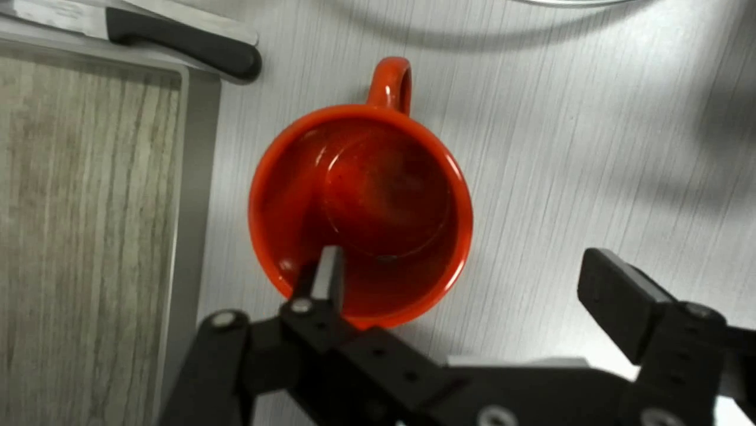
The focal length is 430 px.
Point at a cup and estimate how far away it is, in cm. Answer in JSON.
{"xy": [365, 195], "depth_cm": 23.3}
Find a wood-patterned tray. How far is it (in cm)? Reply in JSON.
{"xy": [198, 178], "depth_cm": 26.1}
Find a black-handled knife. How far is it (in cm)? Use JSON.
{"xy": [183, 44], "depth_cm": 25.1}
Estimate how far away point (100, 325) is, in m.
0.303
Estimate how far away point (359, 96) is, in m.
0.246
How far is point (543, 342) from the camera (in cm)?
24.1
